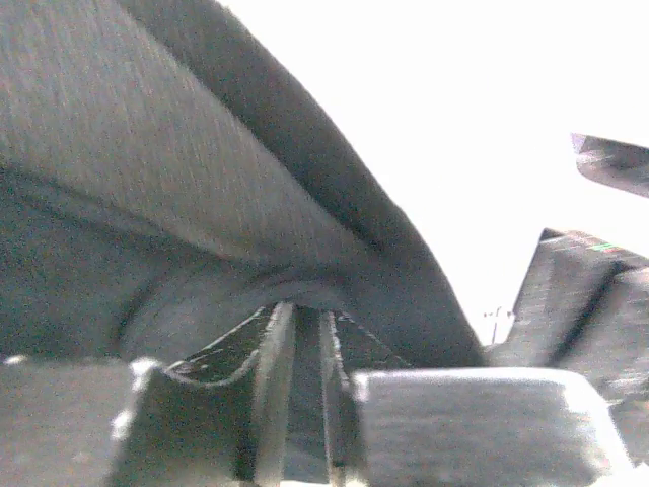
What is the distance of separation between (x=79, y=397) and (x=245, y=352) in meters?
0.05

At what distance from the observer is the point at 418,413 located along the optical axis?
0.103 ft

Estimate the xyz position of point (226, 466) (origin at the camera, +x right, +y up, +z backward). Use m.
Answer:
(-0.016, -0.035, -0.063)

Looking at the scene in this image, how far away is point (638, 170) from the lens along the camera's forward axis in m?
0.14

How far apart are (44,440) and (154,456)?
0.02 metres

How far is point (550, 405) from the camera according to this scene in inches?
1.25

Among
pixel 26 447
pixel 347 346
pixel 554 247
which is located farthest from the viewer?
pixel 554 247

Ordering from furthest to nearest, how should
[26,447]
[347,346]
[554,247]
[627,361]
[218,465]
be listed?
[554,247] > [627,361] > [347,346] > [218,465] > [26,447]

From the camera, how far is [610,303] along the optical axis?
140 mm

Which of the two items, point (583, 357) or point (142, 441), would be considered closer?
point (142, 441)

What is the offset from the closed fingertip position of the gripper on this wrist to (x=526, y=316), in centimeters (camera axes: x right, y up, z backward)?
(8.8, -1.1, -1.1)

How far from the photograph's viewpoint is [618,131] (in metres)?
0.13

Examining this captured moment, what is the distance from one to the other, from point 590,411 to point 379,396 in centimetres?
1.7

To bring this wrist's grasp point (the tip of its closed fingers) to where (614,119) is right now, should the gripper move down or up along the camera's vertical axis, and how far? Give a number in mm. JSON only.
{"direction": "up", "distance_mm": 62}

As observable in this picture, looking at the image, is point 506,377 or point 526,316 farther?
point 526,316

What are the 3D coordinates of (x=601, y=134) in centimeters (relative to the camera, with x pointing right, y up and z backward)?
(9.9, 4.0, -13.9)

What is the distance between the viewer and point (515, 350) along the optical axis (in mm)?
161

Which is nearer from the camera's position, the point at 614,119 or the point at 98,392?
the point at 98,392

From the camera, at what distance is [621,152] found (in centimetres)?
14.3

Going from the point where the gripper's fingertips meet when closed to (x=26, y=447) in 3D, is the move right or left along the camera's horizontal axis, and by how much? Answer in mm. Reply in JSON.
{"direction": "left", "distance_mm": 17}

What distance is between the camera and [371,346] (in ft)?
0.29

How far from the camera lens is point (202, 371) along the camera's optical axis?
7.1cm

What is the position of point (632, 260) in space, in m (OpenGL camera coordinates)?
(0.112, -0.005, -0.142)

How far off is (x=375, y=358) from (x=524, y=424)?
0.168ft

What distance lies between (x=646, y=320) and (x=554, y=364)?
3.5 centimetres

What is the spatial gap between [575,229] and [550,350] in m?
0.05

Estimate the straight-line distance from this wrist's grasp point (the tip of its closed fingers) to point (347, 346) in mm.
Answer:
62
